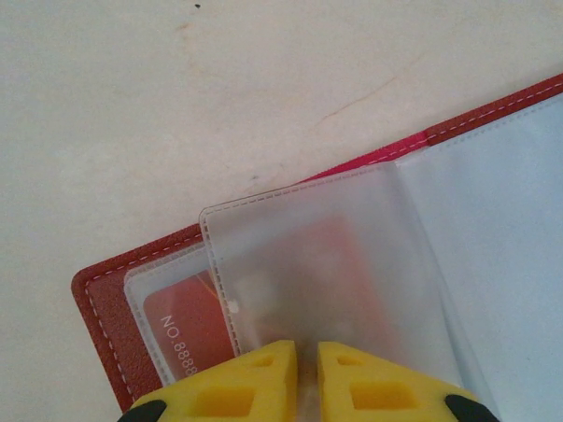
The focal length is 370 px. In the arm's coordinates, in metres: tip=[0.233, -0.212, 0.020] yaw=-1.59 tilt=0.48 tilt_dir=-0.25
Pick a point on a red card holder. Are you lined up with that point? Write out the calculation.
Red card holder: at (98, 285)
Where the gripper would land: (302, 350)
Gap right in the image ~ -0.053 m
Gap up in the image ~ 0.019 m
Image right, in the arm's axes = (cos(yaw), sin(yaw)) = (cos(-1.59), sin(-1.59)) = (-0.019, -1.000)
Image up, in the arm's axes = (-sin(yaw), cos(yaw)) = (1.000, -0.019)
Move = gap right * image right + gap up * image up = -0.053 * (-0.019, -1.000) + 0.019 * (1.000, -0.019) = (0.020, 0.053) m
New position = tip + move = (0.233, -0.212) + (0.020, 0.053) = (0.253, -0.159) m
Distance to move = sqrt(0.020**2 + 0.053**2) = 0.057 m
Lined up (within 0.02 m)? 0.057 >= 0.02, so no
